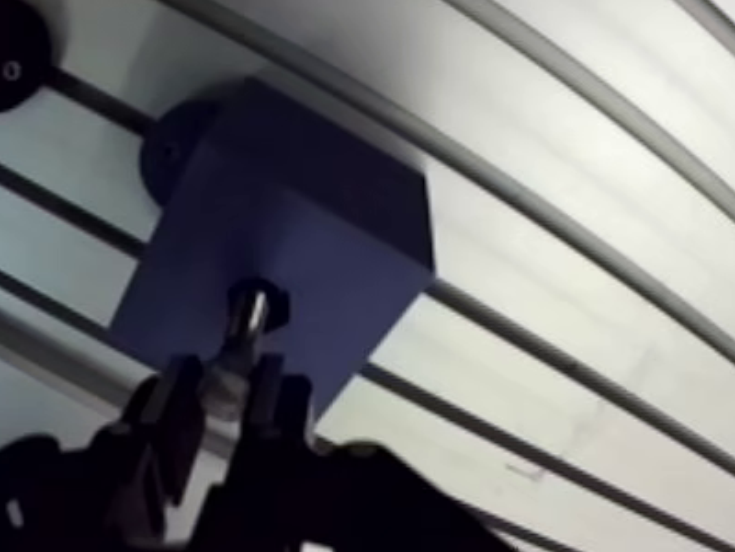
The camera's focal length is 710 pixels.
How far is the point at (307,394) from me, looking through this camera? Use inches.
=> 6.3 in
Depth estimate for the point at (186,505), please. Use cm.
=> 33.3 cm
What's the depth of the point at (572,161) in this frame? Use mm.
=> 251 mm
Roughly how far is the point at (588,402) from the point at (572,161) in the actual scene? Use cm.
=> 11.8 cm
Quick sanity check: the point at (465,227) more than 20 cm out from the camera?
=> Yep
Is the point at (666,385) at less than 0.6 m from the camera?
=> Yep
